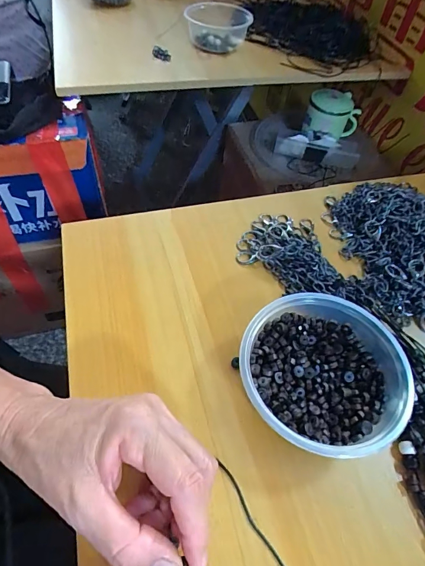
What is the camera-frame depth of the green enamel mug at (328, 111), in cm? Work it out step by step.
Edges: (308, 103), (361, 114)
Real size across the view ≈ 10.3 cm
Apparent size = √((361 - 308)² + (114 - 103)²) = 54 px
Focal length ≈ 360 px
Distance = focal length · real size / apparent size = 360 · 10.3 / 54 = 68.7 cm
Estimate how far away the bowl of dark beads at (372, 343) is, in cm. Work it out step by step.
Edges: (240, 375), (412, 375)
Real size across the view ≈ 12.4 cm
Apparent size = 412 - 240 = 172 px
Distance = focal length · real size / apparent size = 360 · 12.4 / 172 = 26.0 cm
